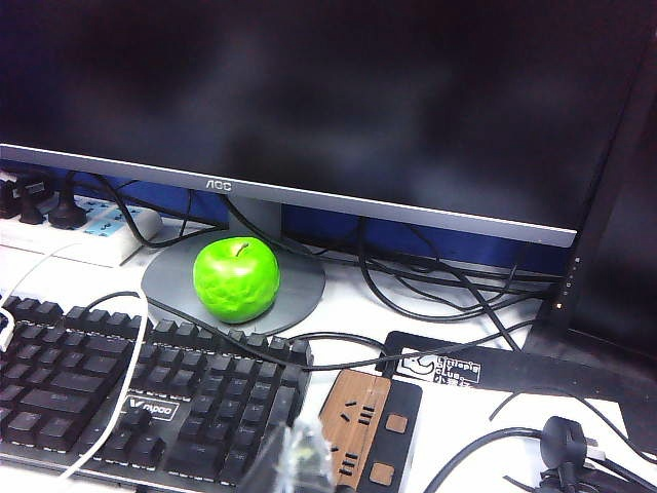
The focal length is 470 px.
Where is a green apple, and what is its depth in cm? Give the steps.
Location: (236, 269)
Edge pixels: (197, 292), (277, 266)
Apparent size = sqrt((277 - 197)^2 + (292 - 266)^2) = 84 px
Actual size: about 7.5 cm
Distance = focal length * actual size / apparent size = 470 * 7.5 / 84 = 42.0 cm
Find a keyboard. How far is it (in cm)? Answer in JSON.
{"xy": [203, 405], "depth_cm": 33.9}
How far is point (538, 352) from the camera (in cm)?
45.5
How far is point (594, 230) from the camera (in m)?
0.384
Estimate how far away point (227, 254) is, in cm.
42.7
